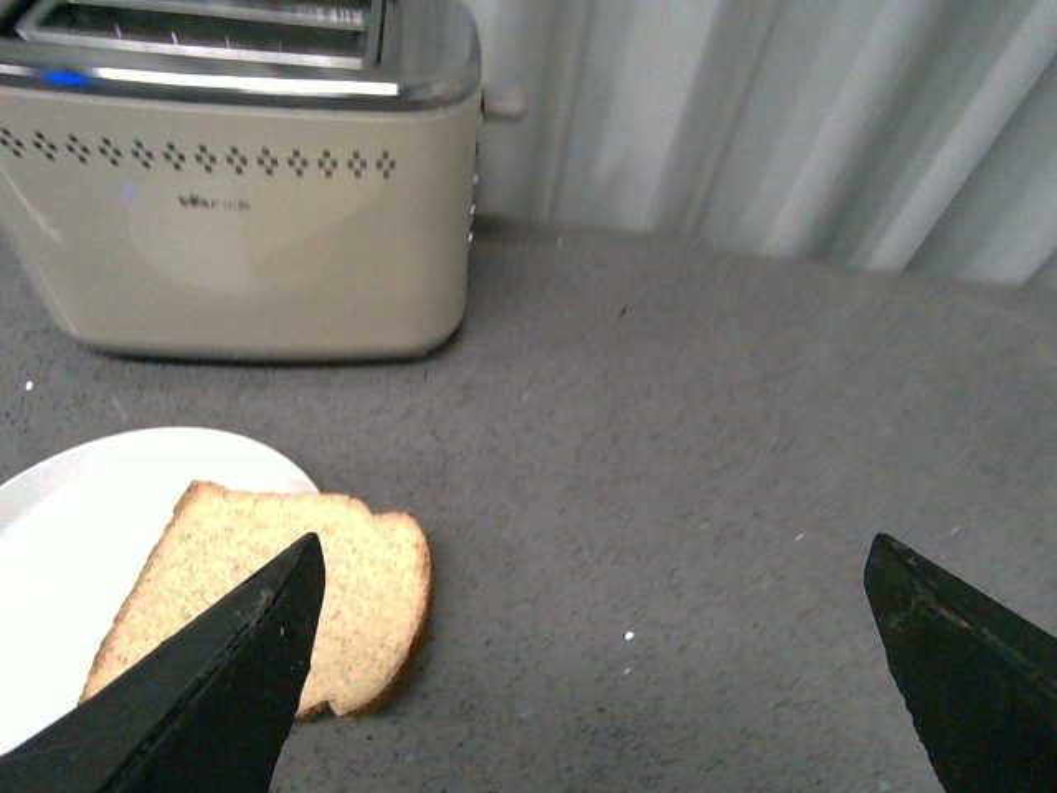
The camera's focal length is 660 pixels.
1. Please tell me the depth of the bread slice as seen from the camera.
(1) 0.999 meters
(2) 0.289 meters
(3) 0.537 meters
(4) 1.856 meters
(2) 0.289 meters
